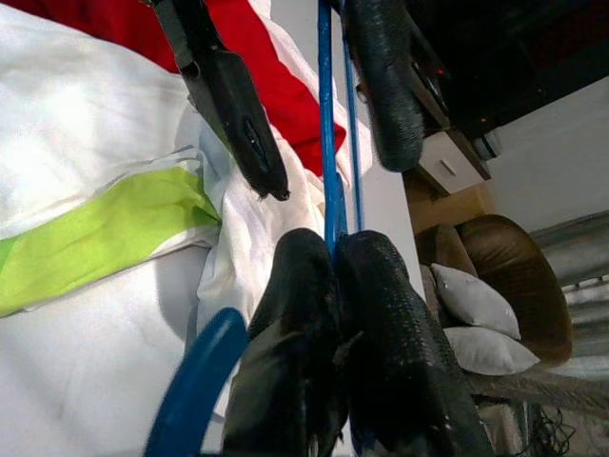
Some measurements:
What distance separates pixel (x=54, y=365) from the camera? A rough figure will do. 202 mm
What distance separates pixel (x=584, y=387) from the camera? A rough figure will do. 1024 mm
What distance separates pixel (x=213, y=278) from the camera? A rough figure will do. 279 mm
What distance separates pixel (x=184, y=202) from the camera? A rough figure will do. 278 mm
